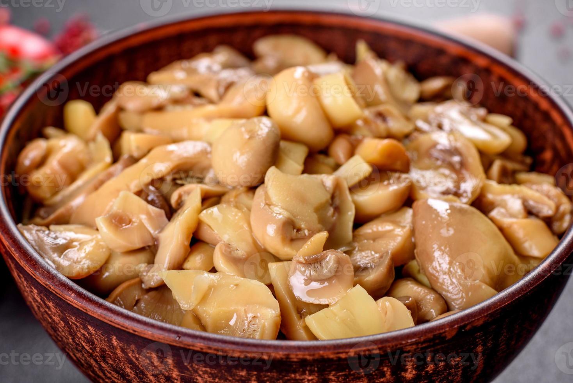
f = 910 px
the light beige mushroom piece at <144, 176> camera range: 0.287m
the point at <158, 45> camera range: 0.380m
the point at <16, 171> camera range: 0.318m
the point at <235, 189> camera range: 0.280m
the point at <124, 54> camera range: 0.373m
